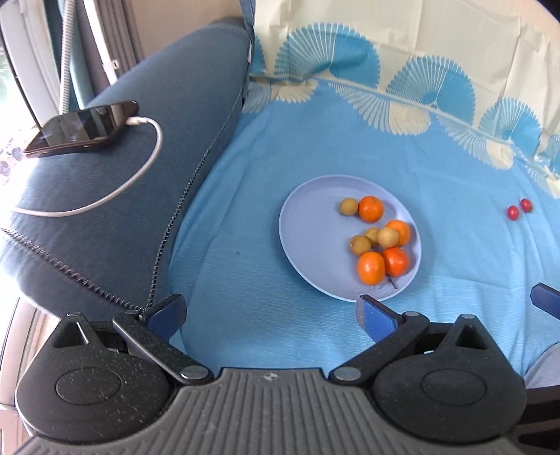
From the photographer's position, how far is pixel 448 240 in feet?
1.11

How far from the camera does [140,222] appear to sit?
236 mm

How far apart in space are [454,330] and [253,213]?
30.3 centimetres

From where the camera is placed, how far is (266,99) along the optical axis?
0.51 m

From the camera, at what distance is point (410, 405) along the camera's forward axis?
44 millimetres

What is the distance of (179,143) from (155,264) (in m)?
0.15

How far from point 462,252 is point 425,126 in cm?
33.0

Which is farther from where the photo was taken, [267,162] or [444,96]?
[444,96]

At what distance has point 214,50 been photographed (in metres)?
0.39

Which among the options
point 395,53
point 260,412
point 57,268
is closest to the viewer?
point 260,412

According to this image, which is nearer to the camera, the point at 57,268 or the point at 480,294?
the point at 57,268

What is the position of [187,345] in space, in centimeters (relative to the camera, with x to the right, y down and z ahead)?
(-9.5, 12.2, 25.8)

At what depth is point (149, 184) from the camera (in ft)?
0.80

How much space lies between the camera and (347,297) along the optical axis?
277 mm

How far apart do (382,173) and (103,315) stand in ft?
1.44

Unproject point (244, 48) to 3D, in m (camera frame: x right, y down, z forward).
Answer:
(-0.063, -0.410, 0.465)

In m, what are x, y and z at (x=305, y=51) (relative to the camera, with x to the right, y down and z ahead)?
(0.071, -0.409, 0.475)

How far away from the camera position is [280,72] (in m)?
0.52

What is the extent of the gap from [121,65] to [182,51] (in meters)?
0.48

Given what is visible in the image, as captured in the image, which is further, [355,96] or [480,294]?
[355,96]

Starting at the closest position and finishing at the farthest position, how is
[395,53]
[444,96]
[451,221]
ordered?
1. [451,221]
2. [395,53]
3. [444,96]

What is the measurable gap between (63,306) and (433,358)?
9.16 inches

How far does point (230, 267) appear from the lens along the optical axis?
0.31 m
